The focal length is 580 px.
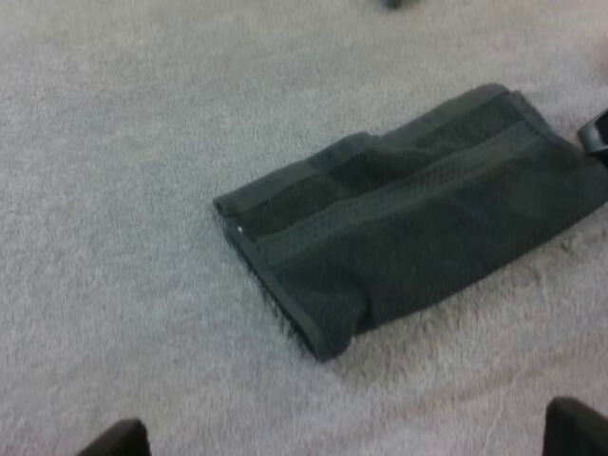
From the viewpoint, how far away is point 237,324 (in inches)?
14.92

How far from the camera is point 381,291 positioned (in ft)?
1.285

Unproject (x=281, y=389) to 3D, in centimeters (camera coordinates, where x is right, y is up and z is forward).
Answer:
(-2.2, -9.7, 36.7)

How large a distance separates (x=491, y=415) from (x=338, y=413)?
0.335 feet

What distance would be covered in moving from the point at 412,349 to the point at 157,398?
0.168 meters

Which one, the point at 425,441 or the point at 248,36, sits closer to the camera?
the point at 425,441

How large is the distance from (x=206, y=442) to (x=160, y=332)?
74 millimetres

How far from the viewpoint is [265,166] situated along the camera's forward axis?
43.0 cm

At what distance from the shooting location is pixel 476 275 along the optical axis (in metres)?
0.412

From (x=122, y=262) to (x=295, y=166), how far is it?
0.141 m

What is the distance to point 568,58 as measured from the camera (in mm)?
527

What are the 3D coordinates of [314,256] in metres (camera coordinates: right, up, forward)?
(-0.001, -0.013, 0.395)

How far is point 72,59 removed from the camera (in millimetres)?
440

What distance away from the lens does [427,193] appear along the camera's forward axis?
43.0 cm

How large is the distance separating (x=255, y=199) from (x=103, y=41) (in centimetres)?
17.7

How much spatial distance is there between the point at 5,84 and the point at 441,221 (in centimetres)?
33.1

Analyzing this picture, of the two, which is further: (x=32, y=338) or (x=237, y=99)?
(x=237, y=99)

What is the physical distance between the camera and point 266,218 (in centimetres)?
40.6

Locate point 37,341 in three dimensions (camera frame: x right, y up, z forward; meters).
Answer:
(-0.169, -0.064, 0.355)

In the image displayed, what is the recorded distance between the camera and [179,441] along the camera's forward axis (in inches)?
13.59
